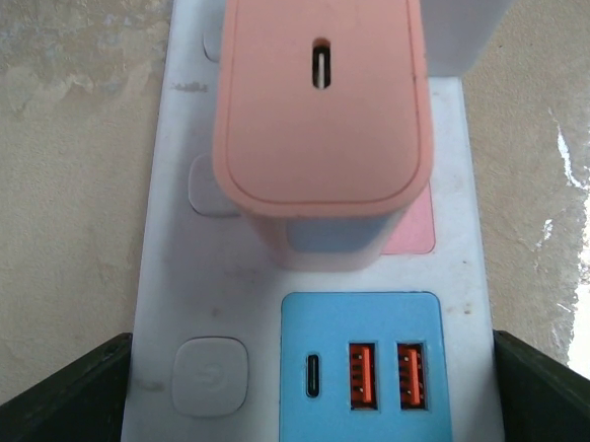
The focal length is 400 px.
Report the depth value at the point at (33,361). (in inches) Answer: That's 6.5 in.
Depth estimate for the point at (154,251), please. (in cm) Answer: About 9.0 cm.
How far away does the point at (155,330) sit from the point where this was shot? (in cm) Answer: Somewhere near 8.5 cm.
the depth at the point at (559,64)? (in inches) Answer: The depth is 5.6 in.
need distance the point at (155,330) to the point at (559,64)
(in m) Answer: Estimated: 0.162 m.
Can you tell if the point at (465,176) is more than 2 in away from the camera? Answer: yes
